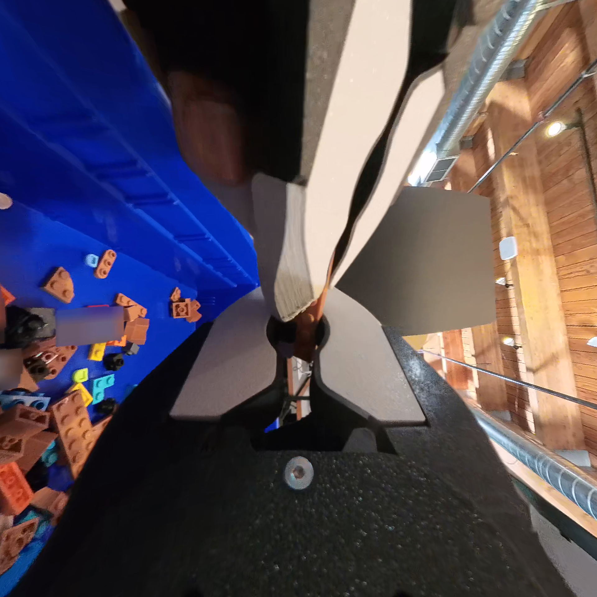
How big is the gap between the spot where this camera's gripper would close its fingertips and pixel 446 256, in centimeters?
48.6

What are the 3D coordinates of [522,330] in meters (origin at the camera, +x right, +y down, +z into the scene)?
(2.604, 0.375, 2.916)

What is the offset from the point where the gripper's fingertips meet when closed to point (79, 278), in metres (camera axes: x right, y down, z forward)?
(-0.143, -0.005, 0.020)

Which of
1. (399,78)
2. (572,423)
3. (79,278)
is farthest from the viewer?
(572,423)

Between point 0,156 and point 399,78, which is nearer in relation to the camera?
point 399,78

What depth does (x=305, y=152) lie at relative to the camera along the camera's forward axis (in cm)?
5.0

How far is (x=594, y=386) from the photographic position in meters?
2.484

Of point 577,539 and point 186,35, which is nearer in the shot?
point 186,35

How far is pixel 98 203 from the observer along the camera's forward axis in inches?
5.52

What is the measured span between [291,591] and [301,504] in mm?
11

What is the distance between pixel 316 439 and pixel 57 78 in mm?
154

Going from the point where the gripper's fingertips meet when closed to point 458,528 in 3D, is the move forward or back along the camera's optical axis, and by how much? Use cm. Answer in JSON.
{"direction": "back", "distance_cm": 10.1}

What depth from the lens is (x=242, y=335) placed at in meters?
0.089

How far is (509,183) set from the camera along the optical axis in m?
3.006

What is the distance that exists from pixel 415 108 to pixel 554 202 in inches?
159.41

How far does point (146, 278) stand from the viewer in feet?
0.746

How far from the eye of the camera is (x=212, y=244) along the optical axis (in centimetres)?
19.9

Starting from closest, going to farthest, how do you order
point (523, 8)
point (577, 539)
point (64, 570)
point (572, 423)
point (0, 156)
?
point (64, 570)
point (0, 156)
point (577, 539)
point (523, 8)
point (572, 423)

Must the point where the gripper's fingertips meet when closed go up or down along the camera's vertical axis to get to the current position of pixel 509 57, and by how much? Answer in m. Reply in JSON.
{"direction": "up", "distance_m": 2.334}

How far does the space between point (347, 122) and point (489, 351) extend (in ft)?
16.348

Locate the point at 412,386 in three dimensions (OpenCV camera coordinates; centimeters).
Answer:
(3.3, 2.6, 7.3)

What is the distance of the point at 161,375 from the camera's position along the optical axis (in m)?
0.073

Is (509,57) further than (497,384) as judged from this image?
No

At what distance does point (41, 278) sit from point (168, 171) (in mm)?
98

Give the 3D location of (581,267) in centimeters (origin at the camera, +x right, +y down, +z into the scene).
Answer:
(286.8, -31.7, 254.0)

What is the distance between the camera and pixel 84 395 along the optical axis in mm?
161

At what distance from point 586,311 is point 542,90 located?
253.5 centimetres
